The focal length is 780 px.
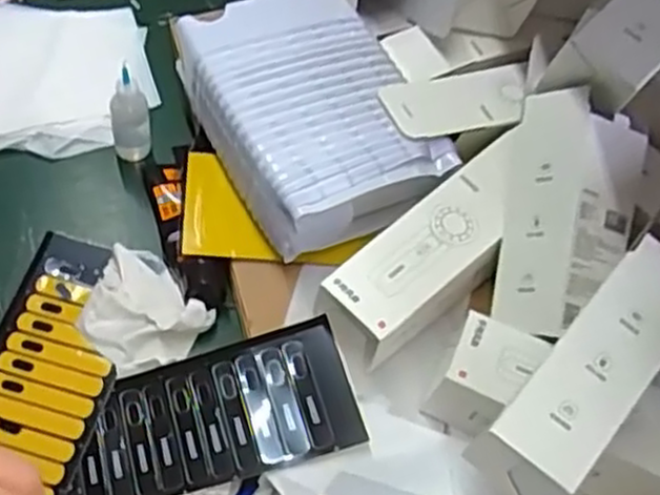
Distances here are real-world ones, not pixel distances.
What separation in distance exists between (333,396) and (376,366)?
4.4 centimetres

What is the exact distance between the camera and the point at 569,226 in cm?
61.0

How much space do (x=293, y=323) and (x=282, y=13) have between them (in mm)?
286

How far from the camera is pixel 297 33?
2.355 feet

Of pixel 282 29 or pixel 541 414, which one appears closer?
pixel 541 414

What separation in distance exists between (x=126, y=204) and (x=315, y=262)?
198mm

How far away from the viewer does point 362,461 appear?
0.580 m

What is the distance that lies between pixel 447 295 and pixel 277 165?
16.7cm

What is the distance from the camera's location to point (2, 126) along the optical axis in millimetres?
718

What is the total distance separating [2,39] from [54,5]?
0.076 meters

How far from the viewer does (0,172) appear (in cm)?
71.7

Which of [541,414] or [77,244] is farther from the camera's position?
[77,244]

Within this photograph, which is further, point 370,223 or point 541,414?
point 370,223

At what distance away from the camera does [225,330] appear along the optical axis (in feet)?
2.198

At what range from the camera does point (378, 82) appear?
703mm

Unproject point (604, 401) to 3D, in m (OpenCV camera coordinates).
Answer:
(0.170, 0.098, 0.512)

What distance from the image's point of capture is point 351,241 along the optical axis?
67.8 cm

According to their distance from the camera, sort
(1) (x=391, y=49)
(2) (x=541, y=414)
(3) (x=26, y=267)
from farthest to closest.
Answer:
(1) (x=391, y=49)
(3) (x=26, y=267)
(2) (x=541, y=414)

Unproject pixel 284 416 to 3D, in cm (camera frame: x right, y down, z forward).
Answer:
(-3.5, 13.0, 59.3)

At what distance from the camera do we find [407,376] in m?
0.634

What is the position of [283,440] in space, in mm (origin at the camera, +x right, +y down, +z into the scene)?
(-35, 145, 579)

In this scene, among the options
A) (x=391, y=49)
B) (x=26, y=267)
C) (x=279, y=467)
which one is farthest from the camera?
(x=391, y=49)

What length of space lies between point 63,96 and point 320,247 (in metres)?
0.295
